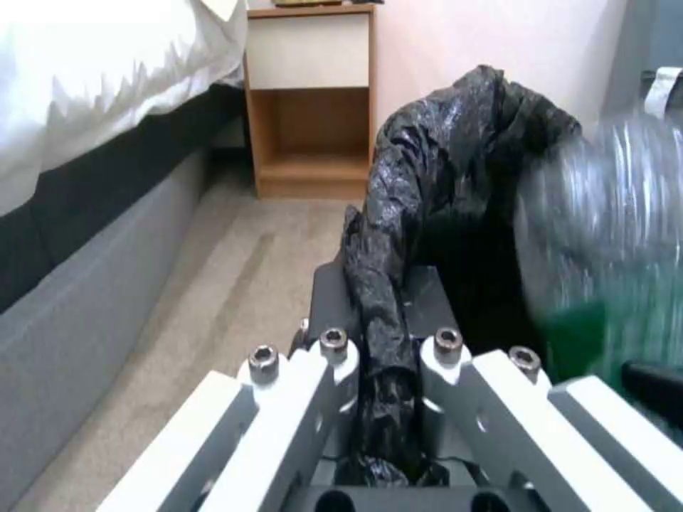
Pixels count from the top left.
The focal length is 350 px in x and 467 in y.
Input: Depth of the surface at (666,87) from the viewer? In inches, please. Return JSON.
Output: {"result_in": 34.4}
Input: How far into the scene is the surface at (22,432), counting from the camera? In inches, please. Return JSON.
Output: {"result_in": 18.1}
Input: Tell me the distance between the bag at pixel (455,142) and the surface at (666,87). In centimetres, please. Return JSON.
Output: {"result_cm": 110.0}
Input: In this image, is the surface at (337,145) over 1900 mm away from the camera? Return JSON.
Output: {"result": false}
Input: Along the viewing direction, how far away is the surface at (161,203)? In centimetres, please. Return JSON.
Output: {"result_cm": 79.2}
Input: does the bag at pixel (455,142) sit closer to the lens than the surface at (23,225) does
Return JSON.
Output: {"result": true}
